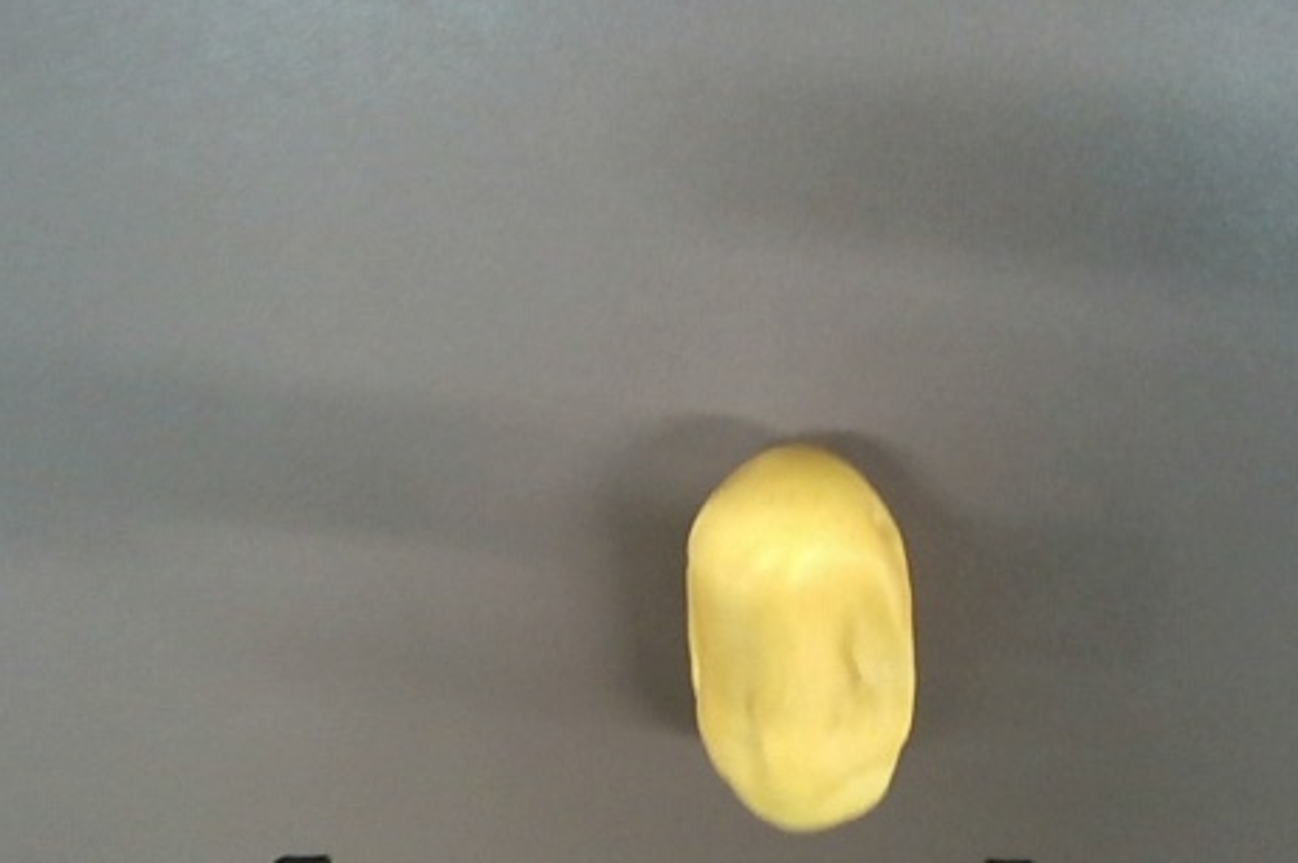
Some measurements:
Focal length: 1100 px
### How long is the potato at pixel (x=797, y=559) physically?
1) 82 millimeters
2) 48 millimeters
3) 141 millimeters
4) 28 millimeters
1

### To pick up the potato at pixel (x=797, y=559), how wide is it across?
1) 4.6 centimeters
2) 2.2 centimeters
1

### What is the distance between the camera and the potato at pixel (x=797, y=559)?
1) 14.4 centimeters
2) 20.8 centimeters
2

